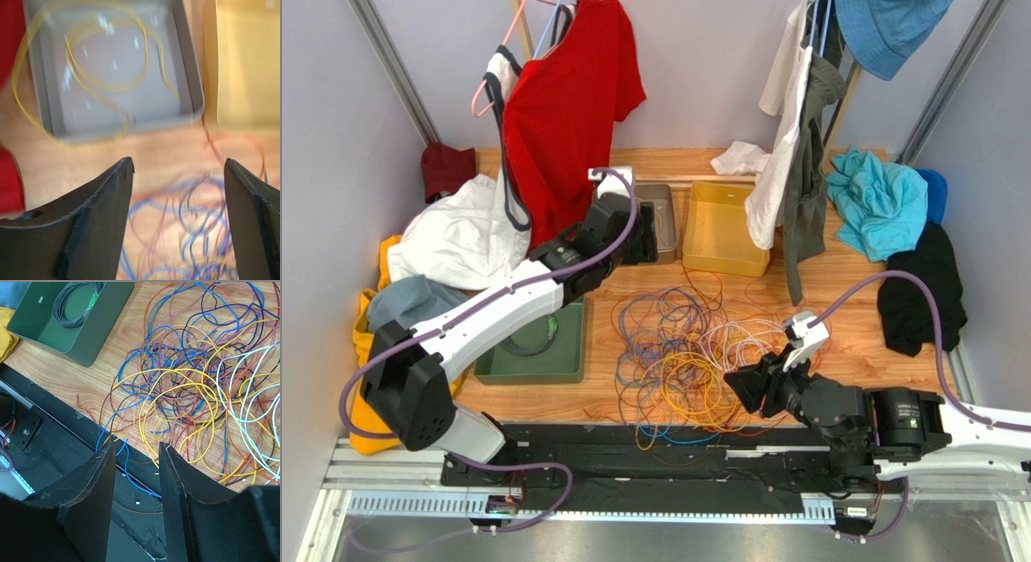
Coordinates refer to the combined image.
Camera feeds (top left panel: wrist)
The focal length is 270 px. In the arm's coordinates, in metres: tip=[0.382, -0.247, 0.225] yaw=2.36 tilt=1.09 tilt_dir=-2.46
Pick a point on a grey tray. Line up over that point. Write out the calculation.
Grey tray: pixel (193, 74)
Where the gripper would land: (144, 179)
Offset right in the picture ≈ 0.053 m
Offset up in the picture ≈ 0.131 m
Picture right, in the arm's axes = (cos(yaw), sin(yaw)) = (cos(2.36), sin(2.36)) = (-0.710, 0.704)
Picture up, in the arm's axes = (-sin(yaw), cos(yaw)) = (-0.704, -0.710)
Move = offset right * picture right + offset up * picture up = 0.053 * (-0.710, 0.704) + 0.131 * (-0.704, -0.710) = (-0.130, -0.056) m
Goal = tip + move = (0.382, -0.247) + (-0.130, -0.056) = (0.252, -0.303) m
Length of the move = sqrt((-0.130)^2 + (-0.056)^2) = 0.142 m
Already lined up (within 0.02 m)? 0.142 >= 0.02, so no
